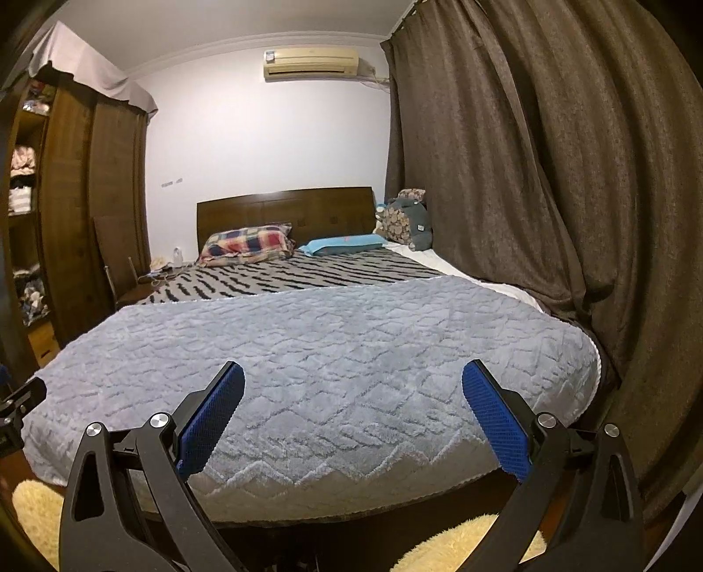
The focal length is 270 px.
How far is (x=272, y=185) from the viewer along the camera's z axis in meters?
2.006

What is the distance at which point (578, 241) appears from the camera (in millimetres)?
666

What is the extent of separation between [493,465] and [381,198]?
2.148 meters

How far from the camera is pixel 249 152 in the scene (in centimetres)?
189.4

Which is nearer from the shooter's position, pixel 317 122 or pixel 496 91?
pixel 496 91

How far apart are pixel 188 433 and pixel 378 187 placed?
2.317m

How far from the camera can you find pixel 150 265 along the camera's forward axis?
1.885 metres

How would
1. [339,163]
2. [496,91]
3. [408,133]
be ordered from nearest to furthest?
[496,91] → [408,133] → [339,163]

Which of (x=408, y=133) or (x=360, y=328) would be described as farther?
(x=408, y=133)

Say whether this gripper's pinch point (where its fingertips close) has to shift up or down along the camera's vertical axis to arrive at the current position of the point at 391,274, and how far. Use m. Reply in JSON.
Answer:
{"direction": "up", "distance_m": 0.101}

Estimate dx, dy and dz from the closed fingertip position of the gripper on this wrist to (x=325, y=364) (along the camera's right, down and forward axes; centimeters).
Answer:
(-4.6, 10.0, 34.6)

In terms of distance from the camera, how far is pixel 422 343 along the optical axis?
0.543 m

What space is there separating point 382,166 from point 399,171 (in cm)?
16.4

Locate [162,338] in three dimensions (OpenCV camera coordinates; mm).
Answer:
(-499, 131, 585)

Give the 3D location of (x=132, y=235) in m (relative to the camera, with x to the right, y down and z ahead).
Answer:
(-1.792, -0.445, 1.666)

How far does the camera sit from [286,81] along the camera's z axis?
176.7 cm

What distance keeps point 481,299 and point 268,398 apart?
0.662m

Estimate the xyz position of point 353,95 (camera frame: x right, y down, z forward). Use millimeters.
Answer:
(26, -1675, 1908)

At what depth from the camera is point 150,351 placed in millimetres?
513

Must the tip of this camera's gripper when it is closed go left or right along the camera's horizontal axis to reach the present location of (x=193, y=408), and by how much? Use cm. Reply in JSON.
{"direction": "left", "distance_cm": 5.7}

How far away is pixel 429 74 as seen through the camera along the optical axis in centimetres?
122.4

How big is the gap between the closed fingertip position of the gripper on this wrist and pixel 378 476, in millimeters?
276

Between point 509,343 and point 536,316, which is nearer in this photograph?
point 509,343

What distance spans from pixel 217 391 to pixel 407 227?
1.829m

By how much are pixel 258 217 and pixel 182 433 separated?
2.121 m

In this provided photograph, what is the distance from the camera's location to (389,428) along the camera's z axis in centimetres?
33.2

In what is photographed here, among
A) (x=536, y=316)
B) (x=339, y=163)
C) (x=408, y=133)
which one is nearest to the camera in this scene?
(x=536, y=316)
